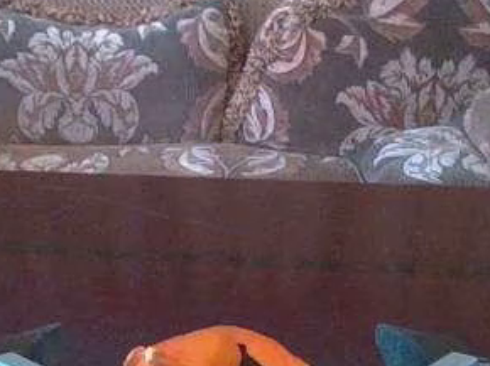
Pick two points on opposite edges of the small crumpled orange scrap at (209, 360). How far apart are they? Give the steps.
True span ~ 6.2 cm
Edges: (124, 360), (303, 360)
Span in pixels = 303 - 124 = 179 px
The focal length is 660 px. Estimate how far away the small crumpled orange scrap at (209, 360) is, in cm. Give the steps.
Distance = focal length * true span / span in pixels = 660 * 6.2 / 179 = 22.9 cm
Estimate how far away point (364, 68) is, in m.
1.173
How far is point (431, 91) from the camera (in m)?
1.155
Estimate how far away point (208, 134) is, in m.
1.315
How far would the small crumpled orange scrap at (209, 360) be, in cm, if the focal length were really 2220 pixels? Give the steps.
Distance = focal length * true span / span in pixels = 2220 * 6.2 / 179 = 76.9 cm
